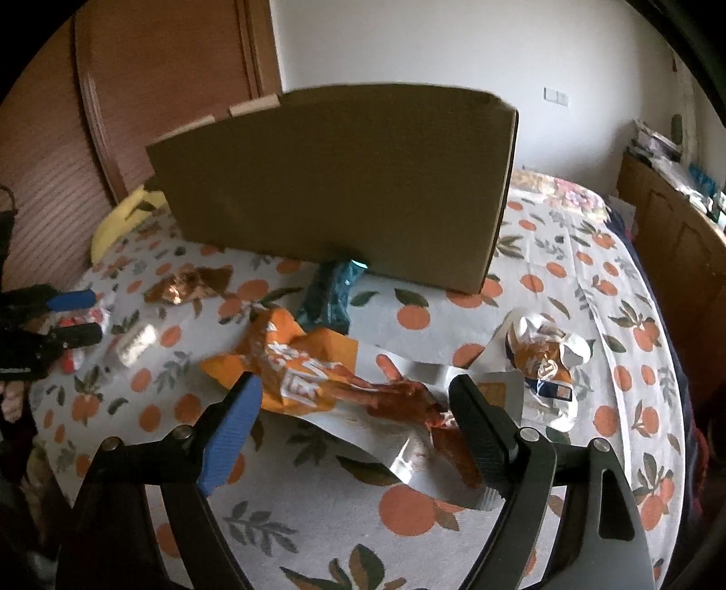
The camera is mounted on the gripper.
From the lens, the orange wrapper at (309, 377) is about 0.129 metres away.
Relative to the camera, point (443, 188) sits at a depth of 0.134 metres.
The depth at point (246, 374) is 0.105 metres.
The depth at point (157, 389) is 0.145 metres.
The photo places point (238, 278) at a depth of 0.216 metres.
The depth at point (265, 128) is 0.141 metres.
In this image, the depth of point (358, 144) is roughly 0.132 metres.
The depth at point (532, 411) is 0.111 metres.
